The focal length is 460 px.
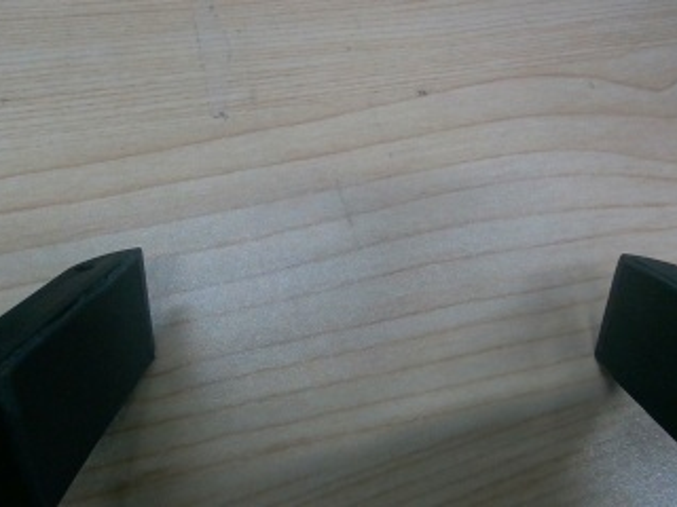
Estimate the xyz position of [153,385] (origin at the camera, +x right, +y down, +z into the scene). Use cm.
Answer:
(-3.9, 2.8, 9.6)

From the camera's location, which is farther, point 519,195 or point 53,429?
point 519,195

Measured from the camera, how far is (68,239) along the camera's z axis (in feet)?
0.36

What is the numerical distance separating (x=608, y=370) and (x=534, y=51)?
9.4 centimetres

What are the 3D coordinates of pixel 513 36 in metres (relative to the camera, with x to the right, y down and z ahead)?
(0.053, -0.066, 0.139)

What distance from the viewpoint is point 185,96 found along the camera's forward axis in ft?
0.42

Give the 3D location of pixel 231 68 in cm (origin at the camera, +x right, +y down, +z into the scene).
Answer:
(-3.1, -5.4, 13.2)

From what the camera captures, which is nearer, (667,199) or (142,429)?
(142,429)

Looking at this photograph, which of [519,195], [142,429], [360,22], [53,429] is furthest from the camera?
[360,22]

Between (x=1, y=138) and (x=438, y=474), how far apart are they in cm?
13.6

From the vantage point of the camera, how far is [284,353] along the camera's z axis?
99 millimetres

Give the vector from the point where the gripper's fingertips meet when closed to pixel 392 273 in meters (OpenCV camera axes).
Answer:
(0.004, -0.003, -0.006)

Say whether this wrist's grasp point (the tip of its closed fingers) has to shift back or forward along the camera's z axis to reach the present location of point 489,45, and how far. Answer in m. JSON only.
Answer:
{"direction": "forward", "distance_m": 0.024}

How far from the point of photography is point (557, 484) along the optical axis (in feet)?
0.29

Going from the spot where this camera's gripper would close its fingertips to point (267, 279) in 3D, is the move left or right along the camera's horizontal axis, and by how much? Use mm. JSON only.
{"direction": "left", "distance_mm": 24}

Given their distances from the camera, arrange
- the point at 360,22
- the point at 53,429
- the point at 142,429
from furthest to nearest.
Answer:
the point at 360,22
the point at 142,429
the point at 53,429

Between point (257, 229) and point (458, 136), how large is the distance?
0.06 meters

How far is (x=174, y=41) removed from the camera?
0.447 feet

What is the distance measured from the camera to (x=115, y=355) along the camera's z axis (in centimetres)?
7.3

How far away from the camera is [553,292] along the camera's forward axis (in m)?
0.11

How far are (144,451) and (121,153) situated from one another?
2.93 inches

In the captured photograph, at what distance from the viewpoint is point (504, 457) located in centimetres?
9.2

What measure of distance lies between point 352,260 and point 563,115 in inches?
2.91

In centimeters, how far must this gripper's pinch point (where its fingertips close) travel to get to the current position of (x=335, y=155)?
3.5

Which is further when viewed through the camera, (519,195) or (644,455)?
(519,195)

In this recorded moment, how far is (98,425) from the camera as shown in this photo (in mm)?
70

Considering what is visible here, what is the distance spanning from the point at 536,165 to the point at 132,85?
113 millimetres
